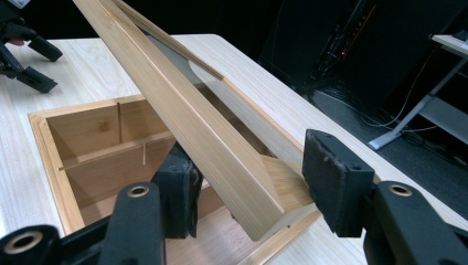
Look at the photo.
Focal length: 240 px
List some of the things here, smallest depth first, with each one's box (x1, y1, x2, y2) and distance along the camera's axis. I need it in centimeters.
1. open wooden box: [30, 88, 318, 264], 29.2 cm
2. white desk: [0, 35, 468, 264], 42.1 cm
3. white desk: [369, 35, 468, 150], 156.3 cm

